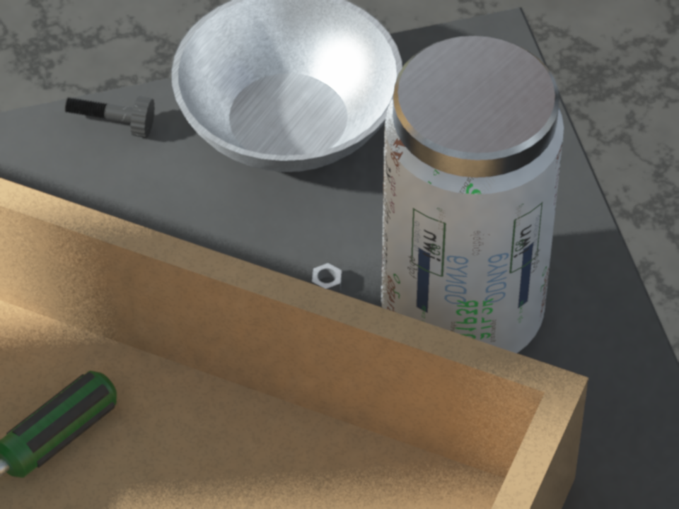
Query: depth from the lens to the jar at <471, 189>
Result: 1011 millimeters
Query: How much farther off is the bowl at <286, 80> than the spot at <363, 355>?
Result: 168 millimeters
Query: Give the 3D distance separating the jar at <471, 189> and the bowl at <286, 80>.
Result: 227 millimeters
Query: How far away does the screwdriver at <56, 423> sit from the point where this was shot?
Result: 1068 millimeters
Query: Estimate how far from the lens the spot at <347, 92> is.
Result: 1207 millimeters
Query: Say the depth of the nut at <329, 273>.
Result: 1142 millimeters
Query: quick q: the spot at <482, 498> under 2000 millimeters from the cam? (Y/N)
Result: Y
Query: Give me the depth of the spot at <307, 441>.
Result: 1085 millimeters
